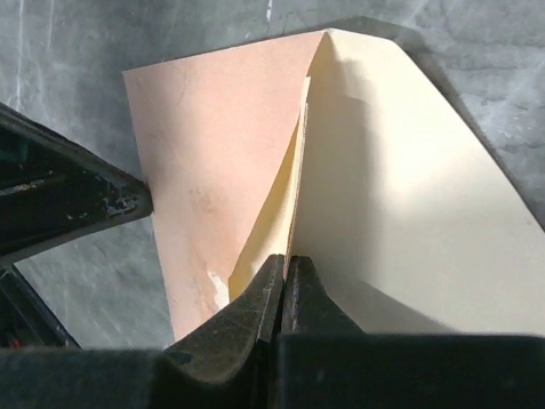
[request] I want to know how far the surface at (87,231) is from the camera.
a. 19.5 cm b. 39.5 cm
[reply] a.
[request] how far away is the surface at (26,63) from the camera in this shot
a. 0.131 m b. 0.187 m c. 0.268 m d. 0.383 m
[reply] c.
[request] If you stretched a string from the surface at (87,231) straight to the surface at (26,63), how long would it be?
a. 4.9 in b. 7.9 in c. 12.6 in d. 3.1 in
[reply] a.
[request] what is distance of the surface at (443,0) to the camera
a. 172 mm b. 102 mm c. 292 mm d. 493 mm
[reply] b.
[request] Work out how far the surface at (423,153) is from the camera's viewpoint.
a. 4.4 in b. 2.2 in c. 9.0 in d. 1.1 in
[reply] a.
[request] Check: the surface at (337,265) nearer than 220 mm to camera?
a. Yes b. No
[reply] a.
